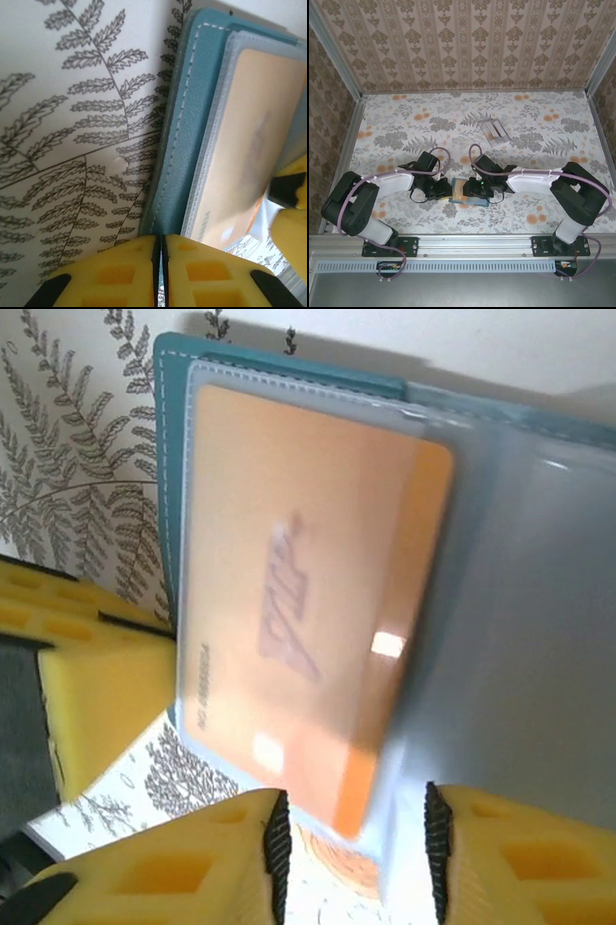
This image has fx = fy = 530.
Question: What is the distance that the fingertips are from the orange card at (308, 583)?
Answer: 1.7 inches

